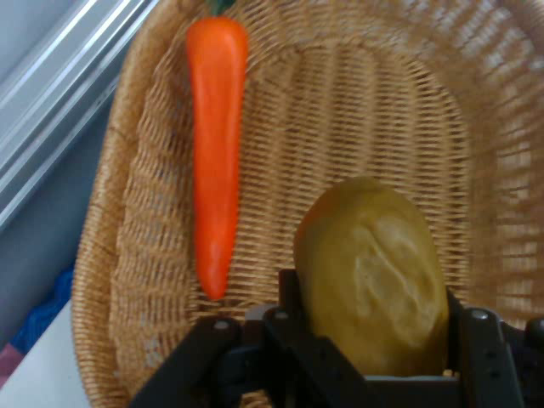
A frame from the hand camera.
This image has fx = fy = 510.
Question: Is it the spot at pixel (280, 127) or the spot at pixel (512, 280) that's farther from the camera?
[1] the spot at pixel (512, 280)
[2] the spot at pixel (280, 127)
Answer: 2

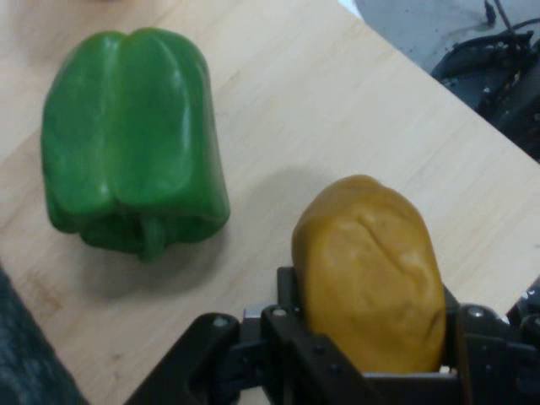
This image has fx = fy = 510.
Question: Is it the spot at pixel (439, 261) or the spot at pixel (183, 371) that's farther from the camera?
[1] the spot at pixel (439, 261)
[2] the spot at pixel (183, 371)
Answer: 1

